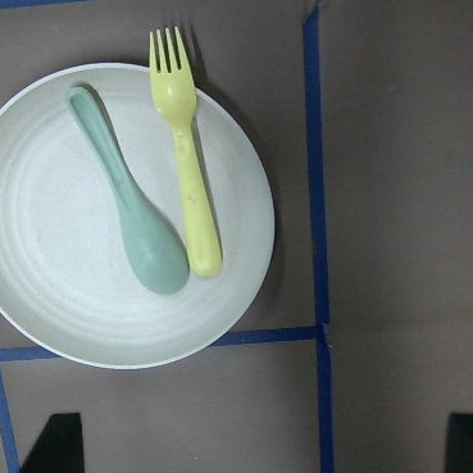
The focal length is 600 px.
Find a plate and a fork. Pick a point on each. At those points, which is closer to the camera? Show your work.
Plate: pixel (40, 217), depth ≈ 41.1 cm
Fork: pixel (171, 78), depth ≈ 35.3 cm
Depths: 35.3 < 41.1
Closer: fork
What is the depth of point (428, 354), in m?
0.436
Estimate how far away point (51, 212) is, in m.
0.410
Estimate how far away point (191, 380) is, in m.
0.446
